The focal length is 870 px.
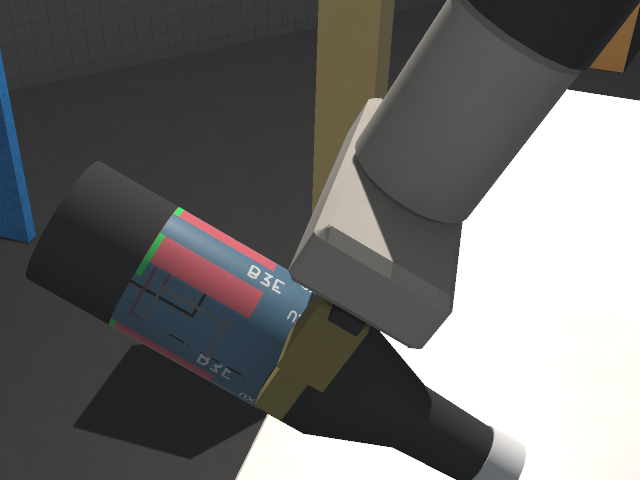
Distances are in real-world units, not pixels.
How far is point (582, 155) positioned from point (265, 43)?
2.273 meters

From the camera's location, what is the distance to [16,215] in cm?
207.9

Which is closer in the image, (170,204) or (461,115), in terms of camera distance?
(461,115)

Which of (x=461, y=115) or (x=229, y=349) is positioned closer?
(x=461, y=115)

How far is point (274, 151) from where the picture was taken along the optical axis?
253.0cm

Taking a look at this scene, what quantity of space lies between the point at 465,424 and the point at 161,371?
4.761ft

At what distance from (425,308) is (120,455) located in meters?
1.414

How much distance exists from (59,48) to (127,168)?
649mm

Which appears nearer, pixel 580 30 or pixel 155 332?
pixel 580 30

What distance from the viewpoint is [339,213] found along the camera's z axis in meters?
0.296

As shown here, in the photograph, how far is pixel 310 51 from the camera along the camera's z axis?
3130 millimetres

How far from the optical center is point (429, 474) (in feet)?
2.123

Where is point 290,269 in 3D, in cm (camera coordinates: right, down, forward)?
(-1.0, 1.0, 29.5)

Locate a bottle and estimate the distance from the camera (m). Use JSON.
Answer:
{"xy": [243, 324], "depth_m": 0.360}

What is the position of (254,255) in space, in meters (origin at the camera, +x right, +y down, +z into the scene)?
(-0.029, 0.007, 0.380)

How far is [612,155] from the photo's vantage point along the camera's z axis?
41.46 inches

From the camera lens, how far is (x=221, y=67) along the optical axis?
2.994 metres

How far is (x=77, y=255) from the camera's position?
35.4 cm
